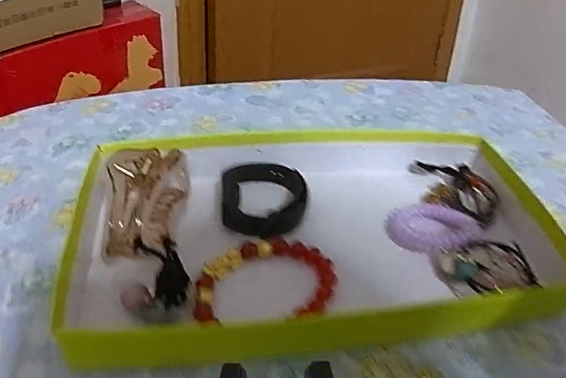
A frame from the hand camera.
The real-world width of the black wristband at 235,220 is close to two inches.
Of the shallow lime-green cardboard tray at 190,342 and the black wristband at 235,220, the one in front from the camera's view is the shallow lime-green cardboard tray.
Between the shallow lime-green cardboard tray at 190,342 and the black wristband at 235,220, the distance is four inches.
